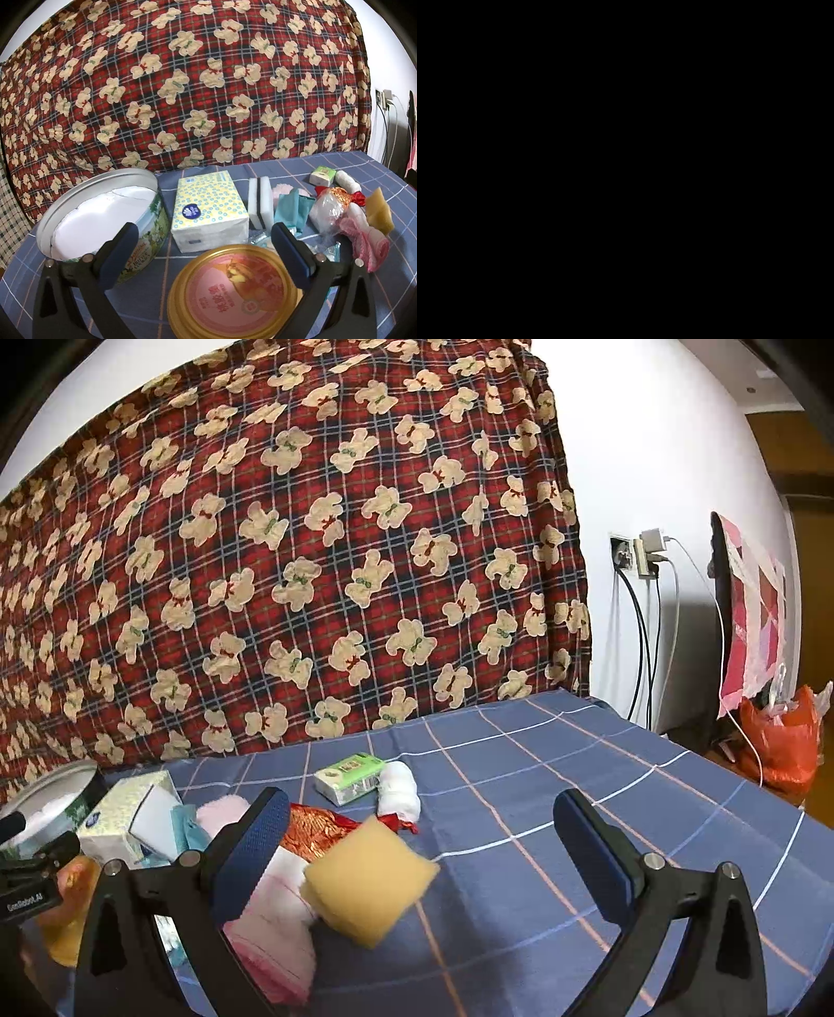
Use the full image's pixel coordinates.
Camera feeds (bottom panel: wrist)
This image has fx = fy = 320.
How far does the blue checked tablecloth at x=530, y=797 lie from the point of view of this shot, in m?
0.284
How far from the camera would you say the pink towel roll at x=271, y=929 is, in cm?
12.6
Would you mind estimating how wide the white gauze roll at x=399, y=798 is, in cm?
3.6
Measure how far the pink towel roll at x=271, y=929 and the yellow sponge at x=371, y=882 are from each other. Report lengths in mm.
64
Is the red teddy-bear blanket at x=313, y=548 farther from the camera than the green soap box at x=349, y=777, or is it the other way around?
red teddy-bear blanket
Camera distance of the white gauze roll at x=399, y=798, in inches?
10.5
